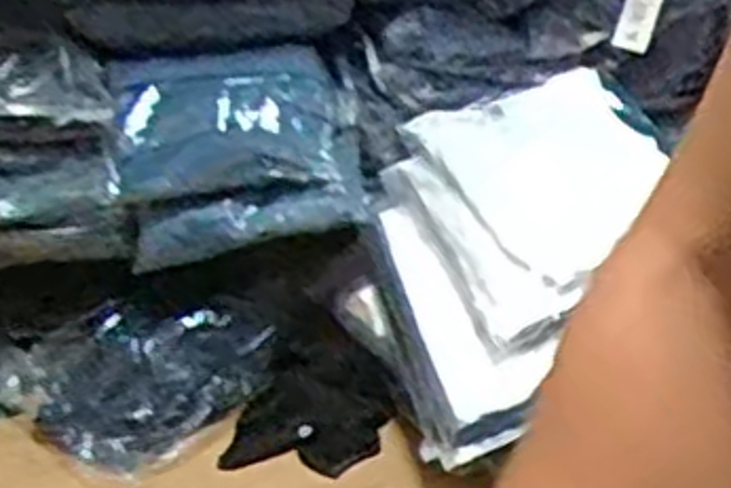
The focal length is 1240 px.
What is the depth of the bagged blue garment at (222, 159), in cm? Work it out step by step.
Edges: (111, 166), (354, 118)
Real span ≈ 23.4 cm
Apparent span = sqrt((354 - 111)^2 + (166 - 118)^2) = 248 px
Distance = focal length * real span / apparent span = 1240 * 23.4 / 248 = 117.0 cm
